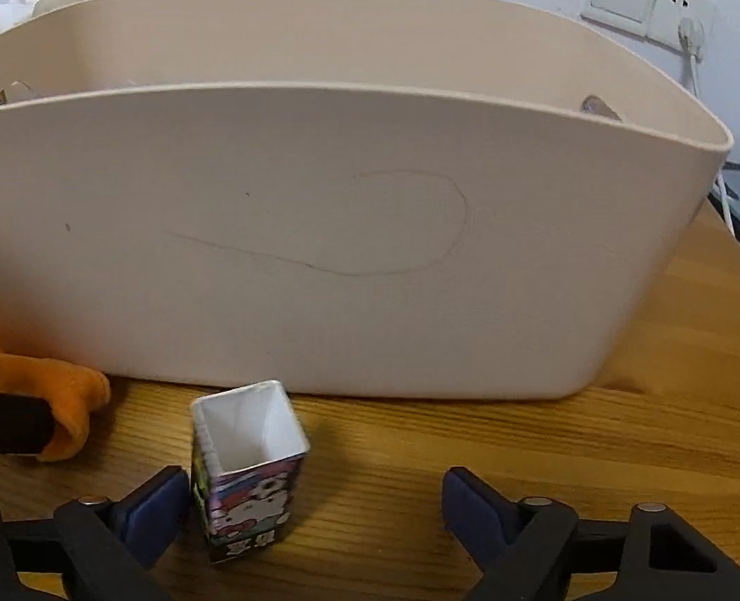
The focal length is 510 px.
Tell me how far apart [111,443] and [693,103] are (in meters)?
0.242

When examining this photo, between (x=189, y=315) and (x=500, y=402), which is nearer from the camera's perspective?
(x=189, y=315)

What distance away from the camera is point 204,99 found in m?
0.099

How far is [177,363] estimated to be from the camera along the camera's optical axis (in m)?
0.165

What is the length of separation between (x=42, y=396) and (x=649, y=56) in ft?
2.239

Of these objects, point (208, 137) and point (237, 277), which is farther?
point (237, 277)

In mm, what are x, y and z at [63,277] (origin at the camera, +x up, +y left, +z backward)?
(9, 91, -136)

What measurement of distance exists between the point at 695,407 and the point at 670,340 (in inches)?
1.68

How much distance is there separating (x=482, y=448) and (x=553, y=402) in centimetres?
4.0

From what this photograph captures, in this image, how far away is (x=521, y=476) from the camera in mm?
171

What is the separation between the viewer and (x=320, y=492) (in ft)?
0.524

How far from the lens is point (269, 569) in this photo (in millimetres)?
138

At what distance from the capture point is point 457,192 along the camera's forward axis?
118 millimetres

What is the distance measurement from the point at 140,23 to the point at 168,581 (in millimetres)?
291

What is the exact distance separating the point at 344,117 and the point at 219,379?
0.104 m

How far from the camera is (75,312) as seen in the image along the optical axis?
0.147 metres

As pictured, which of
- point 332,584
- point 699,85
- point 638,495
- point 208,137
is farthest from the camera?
point 699,85

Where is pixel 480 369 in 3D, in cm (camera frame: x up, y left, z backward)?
(-2.2, -3.7, -16.9)

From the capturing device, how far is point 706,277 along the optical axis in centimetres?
28.5

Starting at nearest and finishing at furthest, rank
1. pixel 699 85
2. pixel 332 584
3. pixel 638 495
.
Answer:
pixel 332 584
pixel 638 495
pixel 699 85

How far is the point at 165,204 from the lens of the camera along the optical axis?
0.389 feet

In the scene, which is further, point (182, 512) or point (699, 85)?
point (699, 85)

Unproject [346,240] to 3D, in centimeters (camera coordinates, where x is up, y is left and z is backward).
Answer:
(1.5, 0.6, -12.8)
